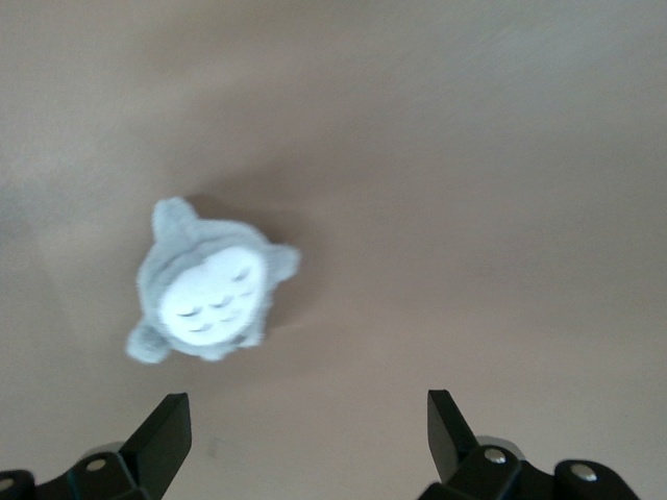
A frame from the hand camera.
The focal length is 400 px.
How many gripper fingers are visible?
Two gripper fingers are visible.
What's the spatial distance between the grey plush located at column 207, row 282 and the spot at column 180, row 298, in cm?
1.8 centimetres.
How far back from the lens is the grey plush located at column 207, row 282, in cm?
24.6 centimetres.
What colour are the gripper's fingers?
The gripper's fingers are black.
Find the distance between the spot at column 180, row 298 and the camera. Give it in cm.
24.3 centimetres.
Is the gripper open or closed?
Open.
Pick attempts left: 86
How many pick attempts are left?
86 pick attempts
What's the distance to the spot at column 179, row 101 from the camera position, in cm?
27.3 centimetres.
